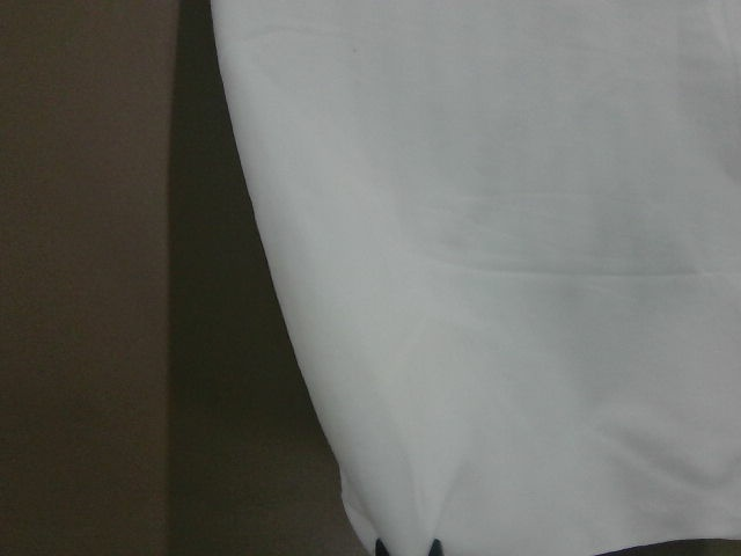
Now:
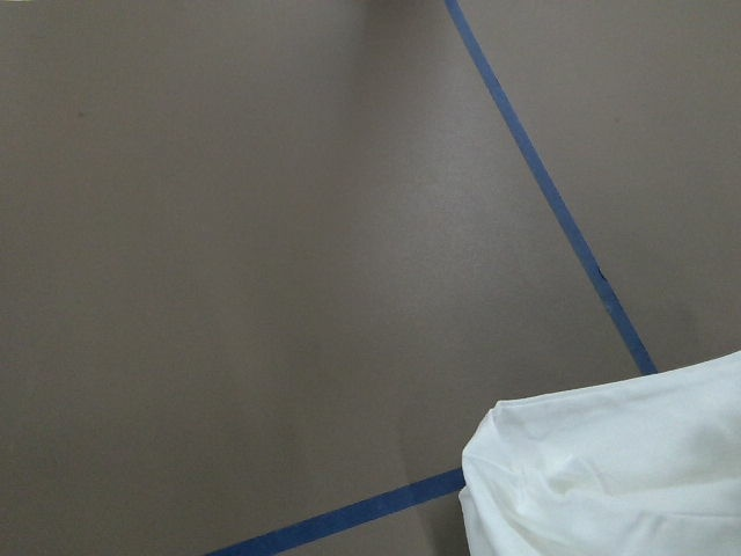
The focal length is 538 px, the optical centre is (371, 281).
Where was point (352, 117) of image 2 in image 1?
out of view
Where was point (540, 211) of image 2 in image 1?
out of view
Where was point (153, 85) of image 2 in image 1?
out of view
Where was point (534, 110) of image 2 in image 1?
out of view
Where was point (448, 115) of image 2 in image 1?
out of view
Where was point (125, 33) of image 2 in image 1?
out of view
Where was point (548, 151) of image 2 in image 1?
out of view
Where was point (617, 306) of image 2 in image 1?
out of view
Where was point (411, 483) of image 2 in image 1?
out of view
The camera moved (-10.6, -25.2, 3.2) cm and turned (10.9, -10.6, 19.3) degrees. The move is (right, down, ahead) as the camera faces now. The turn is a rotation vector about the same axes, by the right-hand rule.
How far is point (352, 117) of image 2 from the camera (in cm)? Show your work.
In image 1: out of view, so can't triangulate
Depth by eye ≈ 36.3 cm
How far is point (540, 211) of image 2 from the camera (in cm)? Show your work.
In image 1: out of view, so can't triangulate
Depth by eye ≈ 34.1 cm
